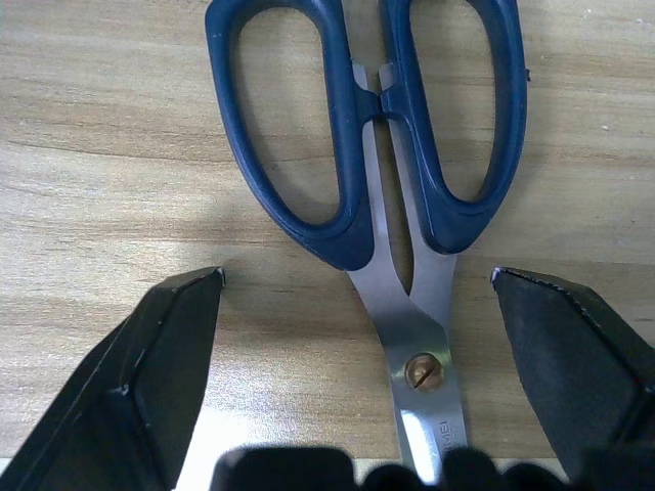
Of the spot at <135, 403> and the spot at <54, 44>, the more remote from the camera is the spot at <54, 44>.
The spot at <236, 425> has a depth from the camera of 4 in.
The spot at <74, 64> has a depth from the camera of 4 in.
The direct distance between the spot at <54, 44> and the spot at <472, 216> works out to 5 in.
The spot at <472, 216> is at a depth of 4 in.
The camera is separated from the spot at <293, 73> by 4 in.
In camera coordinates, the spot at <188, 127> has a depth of 4 in.
